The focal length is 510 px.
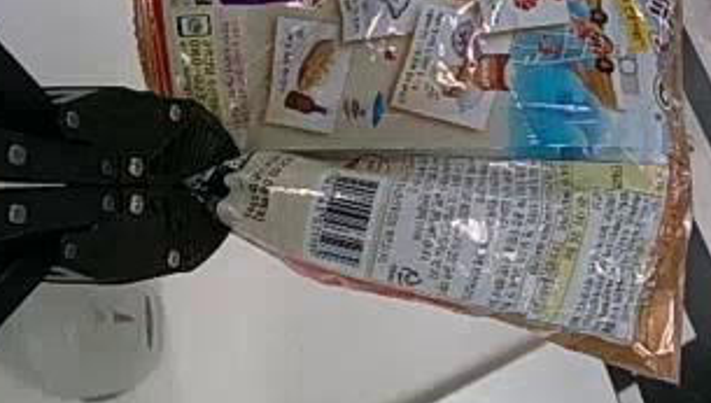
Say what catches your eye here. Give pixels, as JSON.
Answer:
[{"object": "snack bag", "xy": [453, 45]}]

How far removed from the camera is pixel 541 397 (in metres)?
0.39

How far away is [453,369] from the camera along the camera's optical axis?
380 mm

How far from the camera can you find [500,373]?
1.236 feet

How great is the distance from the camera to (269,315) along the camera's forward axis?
336 millimetres

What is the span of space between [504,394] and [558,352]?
6.9 cm

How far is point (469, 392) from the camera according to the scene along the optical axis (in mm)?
361

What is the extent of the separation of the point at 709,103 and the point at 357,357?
2.70 metres

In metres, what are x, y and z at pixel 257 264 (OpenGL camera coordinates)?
(-0.065, -0.042, -0.348)

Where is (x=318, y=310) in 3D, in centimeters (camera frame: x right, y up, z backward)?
(-2.5, -7.5, -35.1)

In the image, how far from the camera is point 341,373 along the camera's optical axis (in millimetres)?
344

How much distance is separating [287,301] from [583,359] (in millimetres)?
257

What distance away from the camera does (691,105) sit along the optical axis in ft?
7.33

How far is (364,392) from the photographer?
34.6cm

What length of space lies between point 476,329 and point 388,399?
94mm
